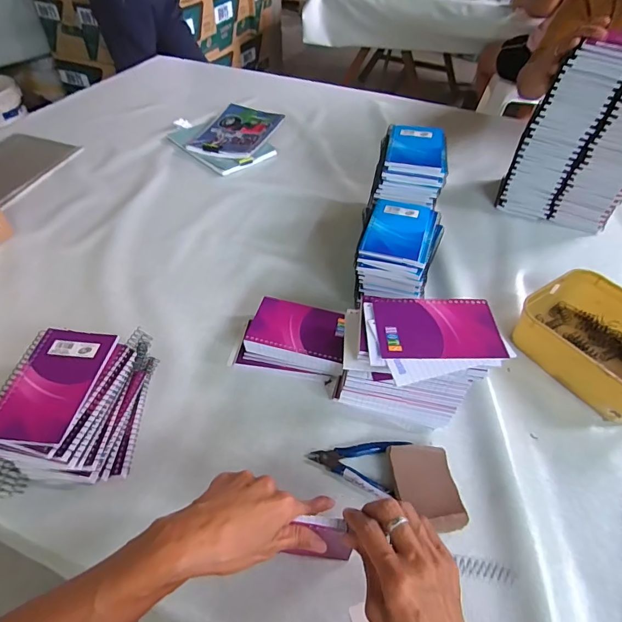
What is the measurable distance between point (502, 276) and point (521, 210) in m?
0.217

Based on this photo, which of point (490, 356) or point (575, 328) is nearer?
point (490, 356)

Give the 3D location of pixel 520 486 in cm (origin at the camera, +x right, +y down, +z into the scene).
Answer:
(23.1, 19.3, 44.6)

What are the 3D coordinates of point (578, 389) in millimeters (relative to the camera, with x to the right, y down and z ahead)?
(347, 101, 526)

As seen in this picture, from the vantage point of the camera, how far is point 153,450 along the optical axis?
0.463 metres

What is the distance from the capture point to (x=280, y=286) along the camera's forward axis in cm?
66.3

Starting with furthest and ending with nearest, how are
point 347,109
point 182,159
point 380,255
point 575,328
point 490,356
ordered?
point 347,109 → point 182,159 → point 575,328 → point 380,255 → point 490,356

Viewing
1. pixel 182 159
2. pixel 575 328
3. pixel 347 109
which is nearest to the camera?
pixel 575 328

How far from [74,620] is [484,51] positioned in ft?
9.464

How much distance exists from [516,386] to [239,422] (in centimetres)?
36.2

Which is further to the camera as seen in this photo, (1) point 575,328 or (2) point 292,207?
(2) point 292,207

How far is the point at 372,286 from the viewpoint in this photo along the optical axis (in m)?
0.592

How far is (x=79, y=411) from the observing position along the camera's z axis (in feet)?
1.305

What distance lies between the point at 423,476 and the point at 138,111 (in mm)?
1186

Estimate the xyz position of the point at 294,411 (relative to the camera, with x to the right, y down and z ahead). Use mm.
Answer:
(-21, 124, 501)

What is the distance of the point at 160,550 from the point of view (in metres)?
0.278

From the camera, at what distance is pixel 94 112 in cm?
113.1

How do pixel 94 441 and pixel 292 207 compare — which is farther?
pixel 292 207

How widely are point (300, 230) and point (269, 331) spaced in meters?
0.302

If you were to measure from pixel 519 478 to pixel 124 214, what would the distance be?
758mm

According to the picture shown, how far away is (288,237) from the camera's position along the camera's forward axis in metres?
0.752

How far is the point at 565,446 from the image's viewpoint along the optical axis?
49.0 cm

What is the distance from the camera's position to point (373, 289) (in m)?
0.594
